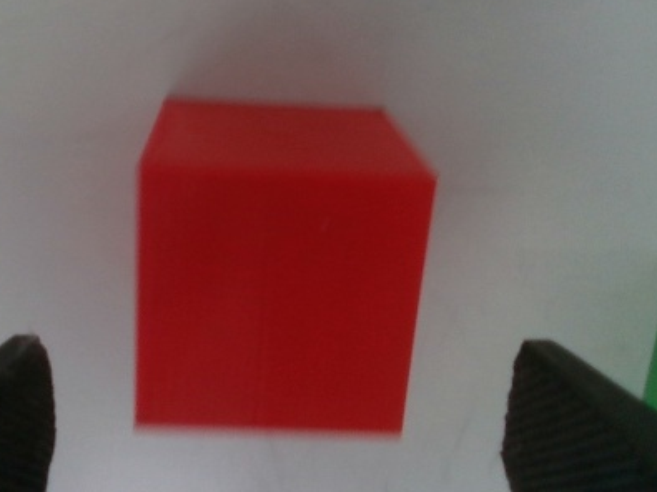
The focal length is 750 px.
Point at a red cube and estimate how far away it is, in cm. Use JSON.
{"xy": [280, 285], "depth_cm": 13.4}
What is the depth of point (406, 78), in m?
0.167
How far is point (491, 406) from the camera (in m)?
0.197
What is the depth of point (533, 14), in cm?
16.3
